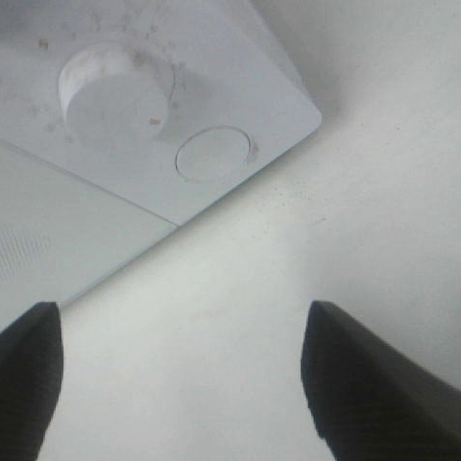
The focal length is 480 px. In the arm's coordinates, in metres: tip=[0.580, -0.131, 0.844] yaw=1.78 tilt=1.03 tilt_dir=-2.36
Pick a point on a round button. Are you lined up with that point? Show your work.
Round button: at (212, 155)
Going straight down, the gripper lands at: (344, 374)
Gap right in the picture ≈ -0.029 m
Gap up in the picture ≈ 0.093 m
Picture right, in the arm's axes = (cos(yaw), sin(yaw)) = (cos(1.78), sin(1.78)) = (-0.208, 0.978)
Picture up, in the arm's axes = (-sin(yaw), cos(yaw)) = (-0.978, -0.208)
Move = gap right × picture right + gap up × picture up = -0.029 × (-0.208, 0.978) + 0.093 × (-0.978, -0.208) = (-0.085, -0.048) m
Target = tip + move = (0.580, -0.131) + (-0.085, -0.048) = (0.495, -0.179) m
Distance to move = √((-0.085)² + (-0.048)²) = 0.098 m
Lined up (within 0.02 m)? 0.098 ≥ 0.02, so no
